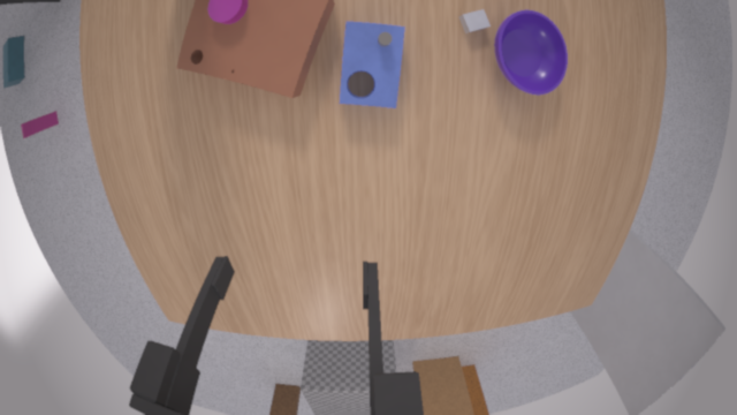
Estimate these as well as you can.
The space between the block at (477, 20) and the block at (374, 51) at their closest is 8 cm.
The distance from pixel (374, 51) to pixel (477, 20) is 13 cm.
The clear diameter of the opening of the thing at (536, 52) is 10 cm.
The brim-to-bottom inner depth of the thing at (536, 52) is 3 cm.
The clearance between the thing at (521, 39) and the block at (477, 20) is 1 cm.
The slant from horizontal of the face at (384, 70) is 0°.
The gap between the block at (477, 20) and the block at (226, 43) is 15 cm.
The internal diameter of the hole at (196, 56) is 2 cm.
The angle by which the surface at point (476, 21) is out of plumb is 90°.
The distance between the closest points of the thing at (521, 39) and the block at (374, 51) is 11 cm.
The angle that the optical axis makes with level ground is 63°.
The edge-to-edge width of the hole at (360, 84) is 3 cm.
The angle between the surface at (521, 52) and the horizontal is 0°.
